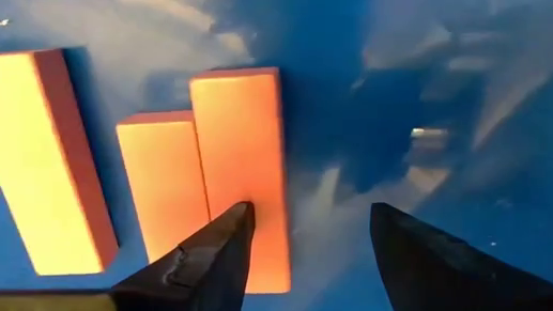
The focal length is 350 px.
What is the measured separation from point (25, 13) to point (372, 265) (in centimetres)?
14.2

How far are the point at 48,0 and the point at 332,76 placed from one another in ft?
0.290

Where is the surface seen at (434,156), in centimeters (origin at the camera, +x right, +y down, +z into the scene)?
(5.3, 0.0, 11.5)

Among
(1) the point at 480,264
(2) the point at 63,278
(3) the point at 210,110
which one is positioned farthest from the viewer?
(2) the point at 63,278

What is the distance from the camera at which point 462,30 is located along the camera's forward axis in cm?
10.3

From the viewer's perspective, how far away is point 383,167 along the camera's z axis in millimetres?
117

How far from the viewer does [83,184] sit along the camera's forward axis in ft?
0.367

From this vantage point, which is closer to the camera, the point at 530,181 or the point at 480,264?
the point at 480,264

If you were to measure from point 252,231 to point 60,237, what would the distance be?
0.064 m

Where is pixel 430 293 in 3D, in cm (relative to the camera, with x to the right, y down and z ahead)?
(3.2, 2.9, 7.1)

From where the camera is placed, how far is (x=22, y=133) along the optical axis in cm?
10.2

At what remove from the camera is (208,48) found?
107 mm

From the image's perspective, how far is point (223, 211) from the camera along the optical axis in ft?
0.349

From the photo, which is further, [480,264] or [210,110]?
[210,110]

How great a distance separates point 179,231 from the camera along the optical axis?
0.363 feet

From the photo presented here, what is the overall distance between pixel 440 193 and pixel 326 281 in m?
0.052

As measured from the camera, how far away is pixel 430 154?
0.115 meters

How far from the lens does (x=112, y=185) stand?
12.1 cm

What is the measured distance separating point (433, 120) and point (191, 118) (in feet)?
0.250

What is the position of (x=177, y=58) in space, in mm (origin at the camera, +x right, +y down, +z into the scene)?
(-31, -30, 108)

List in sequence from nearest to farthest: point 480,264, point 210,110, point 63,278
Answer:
point 480,264 → point 210,110 → point 63,278

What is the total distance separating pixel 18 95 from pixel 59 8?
29mm
